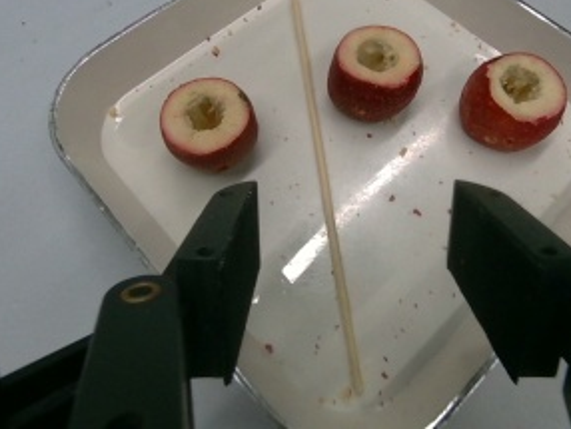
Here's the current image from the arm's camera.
Q1. If someone looked at this image through the back of the sheet, on which side of the thin wooden skewer near (340, 280) would they see the fruit chunk near (208, 118), right or left?
A1. right

Q2. In the horizontal range covered by the fruit chunk near (208, 118) and the thin wooden skewer near (340, 280), is the fruit chunk near (208, 118) at the left or right end?
A2. left

